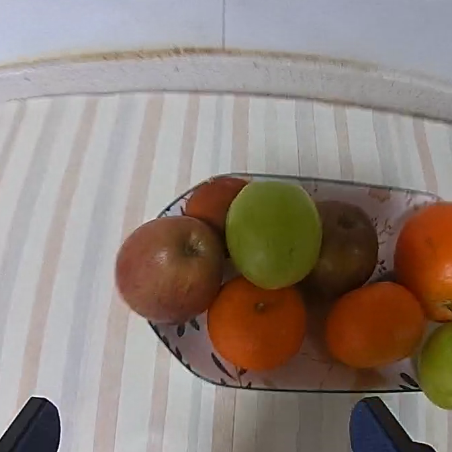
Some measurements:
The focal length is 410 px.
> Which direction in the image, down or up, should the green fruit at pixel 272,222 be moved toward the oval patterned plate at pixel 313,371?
down
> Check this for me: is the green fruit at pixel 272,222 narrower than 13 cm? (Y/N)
Y
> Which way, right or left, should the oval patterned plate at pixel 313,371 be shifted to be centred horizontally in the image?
left
